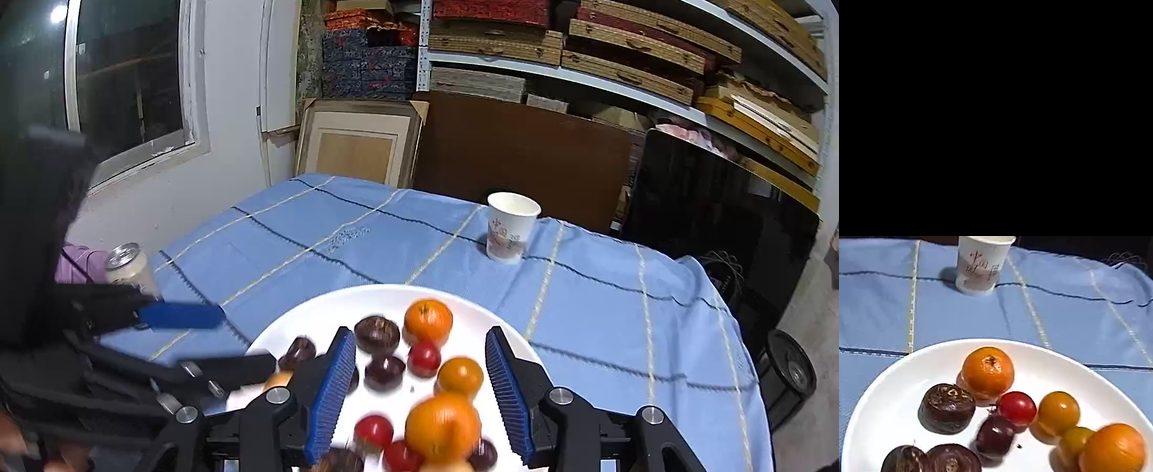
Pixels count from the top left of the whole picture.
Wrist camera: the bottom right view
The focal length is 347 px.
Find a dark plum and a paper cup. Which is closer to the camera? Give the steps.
Dark plum: pixel (994, 435), depth: about 24.4 cm
Paper cup: pixel (983, 259), depth: about 40.3 cm
Compare the depths: 24.4 < 40.3
Answer: dark plum
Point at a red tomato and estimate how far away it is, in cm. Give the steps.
Location: (1017, 409)
Edges: (1002, 395), (1032, 422)
Size in the image = sqrt((1032 - 1002)^2 + (422 - 395)^2) = 40 px
Physical size: about 3.1 cm
Distance from the camera = focal length * physical size / size in the image = 347 * 3.1 / 40 = 26.9 cm
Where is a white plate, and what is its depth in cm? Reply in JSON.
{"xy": [873, 429], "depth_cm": 23.0}
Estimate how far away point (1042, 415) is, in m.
0.27
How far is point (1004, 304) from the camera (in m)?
0.44
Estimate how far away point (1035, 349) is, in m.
0.33
